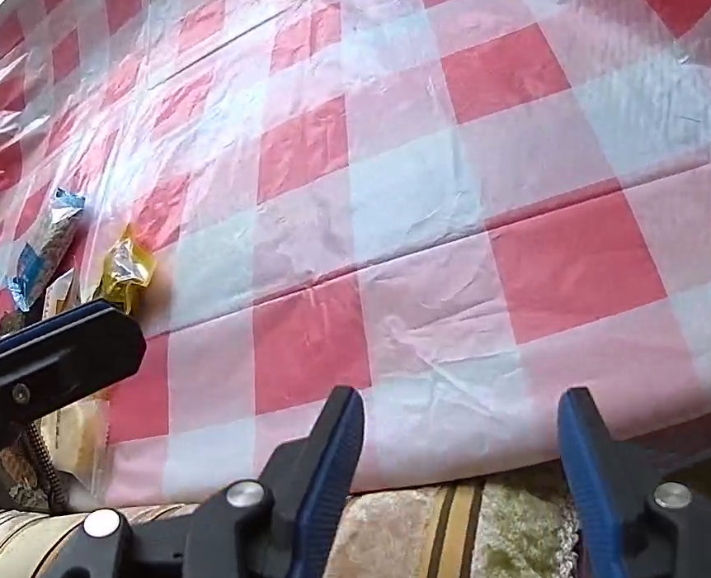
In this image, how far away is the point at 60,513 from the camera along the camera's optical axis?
24.2 cm

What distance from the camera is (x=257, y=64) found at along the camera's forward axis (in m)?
0.333

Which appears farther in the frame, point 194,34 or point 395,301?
point 194,34

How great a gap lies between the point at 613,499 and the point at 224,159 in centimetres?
28.1

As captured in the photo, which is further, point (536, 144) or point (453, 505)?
point (536, 144)

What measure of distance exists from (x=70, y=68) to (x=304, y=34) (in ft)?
1.245

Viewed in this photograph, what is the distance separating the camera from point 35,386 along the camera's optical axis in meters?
0.109

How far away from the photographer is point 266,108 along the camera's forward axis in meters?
0.300

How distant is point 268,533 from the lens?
0.267 feet

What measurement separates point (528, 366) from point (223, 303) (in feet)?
0.492

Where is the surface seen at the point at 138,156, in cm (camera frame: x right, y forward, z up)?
(-17.1, 35.8, 9.7)

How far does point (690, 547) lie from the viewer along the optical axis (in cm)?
5.6

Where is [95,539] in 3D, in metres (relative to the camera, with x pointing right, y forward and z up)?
(-0.048, 0.074, -0.043)

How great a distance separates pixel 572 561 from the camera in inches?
5.66

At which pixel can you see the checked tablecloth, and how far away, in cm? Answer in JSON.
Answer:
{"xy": [538, 150], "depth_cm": 19.8}

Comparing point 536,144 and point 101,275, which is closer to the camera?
point 536,144

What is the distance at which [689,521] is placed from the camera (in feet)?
0.202

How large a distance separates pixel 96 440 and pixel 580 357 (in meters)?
0.242
